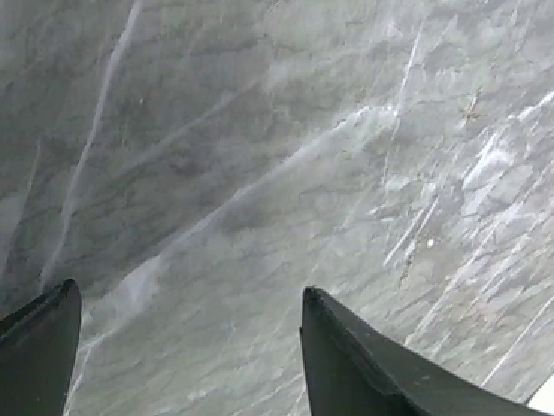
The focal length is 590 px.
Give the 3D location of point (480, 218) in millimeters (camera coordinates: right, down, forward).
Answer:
(80, 4, 243)

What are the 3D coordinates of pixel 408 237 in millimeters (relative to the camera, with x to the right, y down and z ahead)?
(48, 11, 221)

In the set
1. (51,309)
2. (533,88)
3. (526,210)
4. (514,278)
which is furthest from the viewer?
(514,278)

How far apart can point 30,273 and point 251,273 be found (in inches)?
2.74

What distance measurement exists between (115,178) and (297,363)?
0.395 feet

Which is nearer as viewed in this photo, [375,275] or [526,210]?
[375,275]

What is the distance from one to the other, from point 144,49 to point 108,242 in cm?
4.9

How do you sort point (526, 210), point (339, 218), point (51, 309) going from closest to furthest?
1. point (51, 309)
2. point (339, 218)
3. point (526, 210)

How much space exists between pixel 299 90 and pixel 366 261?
82 millimetres

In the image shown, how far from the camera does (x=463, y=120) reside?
20.2cm

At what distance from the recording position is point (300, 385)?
0.772 ft

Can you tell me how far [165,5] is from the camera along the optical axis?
122 mm

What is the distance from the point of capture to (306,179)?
174 mm

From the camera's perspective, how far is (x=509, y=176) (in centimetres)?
23.9

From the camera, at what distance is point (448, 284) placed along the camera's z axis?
258 millimetres

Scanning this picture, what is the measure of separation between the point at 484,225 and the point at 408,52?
105 mm

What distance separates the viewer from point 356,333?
11.1 centimetres

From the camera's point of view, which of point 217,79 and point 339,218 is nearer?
point 217,79

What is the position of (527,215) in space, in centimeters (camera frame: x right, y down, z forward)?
(10.7, 0.4, 26.5)

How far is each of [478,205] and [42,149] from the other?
172 millimetres

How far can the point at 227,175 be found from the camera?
0.16m

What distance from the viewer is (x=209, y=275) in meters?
0.17
